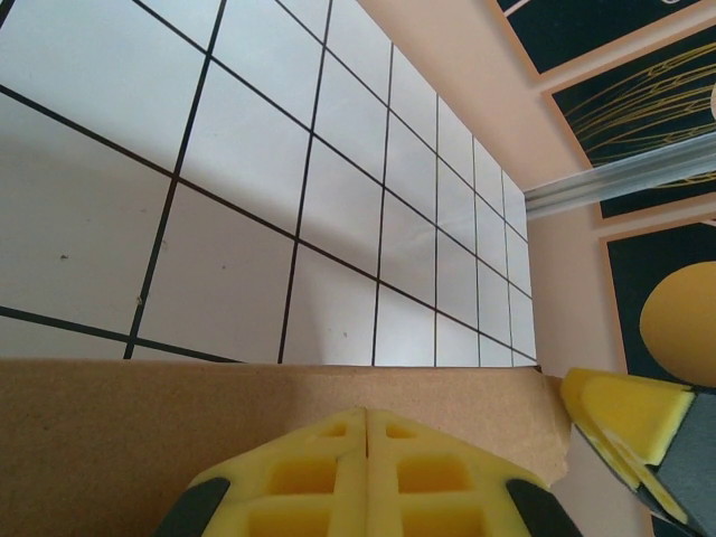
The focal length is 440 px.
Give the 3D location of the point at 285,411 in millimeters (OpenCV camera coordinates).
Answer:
(-15, 30, 95)

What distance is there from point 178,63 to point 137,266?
0.458 feet

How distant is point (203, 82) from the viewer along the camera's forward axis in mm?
296

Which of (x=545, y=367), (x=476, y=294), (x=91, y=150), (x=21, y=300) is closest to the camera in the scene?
(x=21, y=300)

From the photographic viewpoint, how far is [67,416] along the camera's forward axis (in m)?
0.065

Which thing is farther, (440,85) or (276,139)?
(440,85)

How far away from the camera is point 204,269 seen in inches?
10.63

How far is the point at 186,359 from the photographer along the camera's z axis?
25.0 centimetres

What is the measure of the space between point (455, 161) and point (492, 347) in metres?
0.247

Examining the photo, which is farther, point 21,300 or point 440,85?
point 440,85

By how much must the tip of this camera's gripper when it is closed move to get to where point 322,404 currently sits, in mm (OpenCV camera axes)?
(-9, -3, 10)

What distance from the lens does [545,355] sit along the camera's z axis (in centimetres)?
72.3

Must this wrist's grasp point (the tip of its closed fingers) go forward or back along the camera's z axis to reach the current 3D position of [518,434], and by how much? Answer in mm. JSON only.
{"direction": "forward", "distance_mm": 89}

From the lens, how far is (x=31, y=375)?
6.3 cm

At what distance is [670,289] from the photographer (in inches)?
25.55

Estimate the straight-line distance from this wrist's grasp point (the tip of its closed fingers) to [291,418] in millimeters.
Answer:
16

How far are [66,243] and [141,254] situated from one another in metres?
0.037

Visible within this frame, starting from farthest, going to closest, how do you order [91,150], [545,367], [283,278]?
[545,367] → [283,278] → [91,150]

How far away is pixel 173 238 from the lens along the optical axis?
259 mm

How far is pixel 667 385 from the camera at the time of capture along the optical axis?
18.5 centimetres

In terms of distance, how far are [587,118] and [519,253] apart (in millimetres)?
219

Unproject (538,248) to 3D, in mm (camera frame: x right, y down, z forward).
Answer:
(330, -40, 797)

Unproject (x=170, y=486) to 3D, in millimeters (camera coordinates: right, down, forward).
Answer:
(-31, 36, 74)

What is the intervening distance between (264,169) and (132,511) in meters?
0.279

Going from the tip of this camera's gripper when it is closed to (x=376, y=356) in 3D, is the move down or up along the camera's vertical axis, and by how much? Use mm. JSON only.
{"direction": "down", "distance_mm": 39}

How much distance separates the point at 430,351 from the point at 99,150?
335 millimetres

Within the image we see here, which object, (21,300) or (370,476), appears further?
(21,300)
